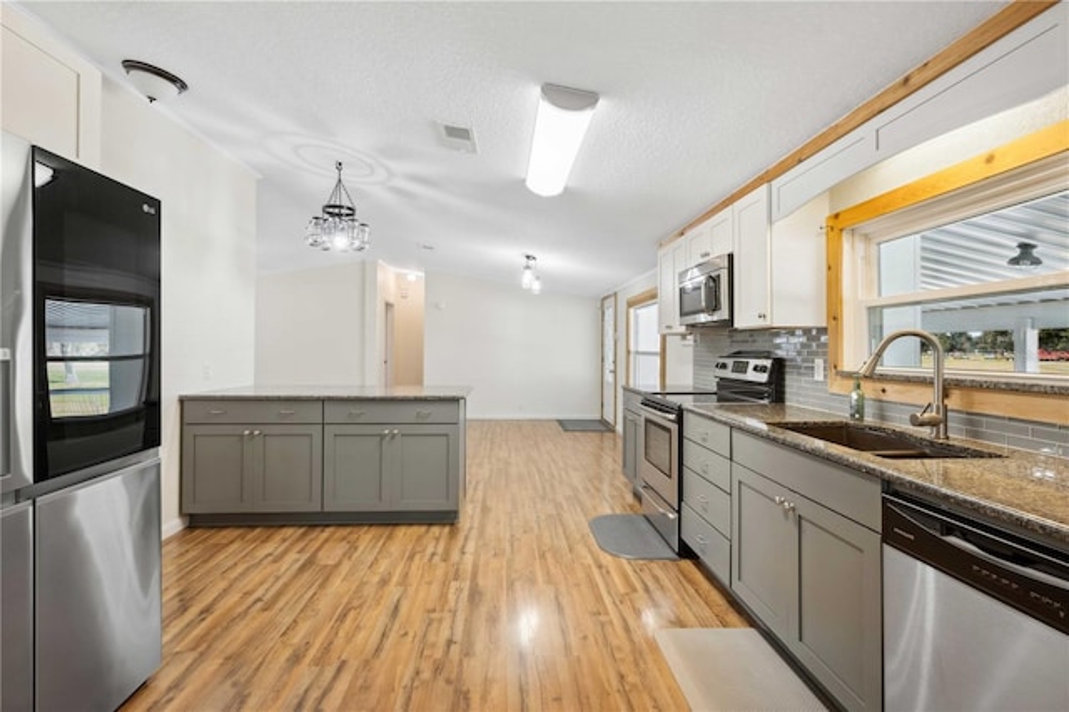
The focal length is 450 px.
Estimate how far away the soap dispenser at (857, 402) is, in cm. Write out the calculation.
Opposite edges: (857, 377), (857, 421)
Physical size ~ 19.7 cm
Apparent size = 421 - 377 = 44 px
Depth = focal length * physical size / apparent size = 450 * 19.7 / 44 = 201.5 cm
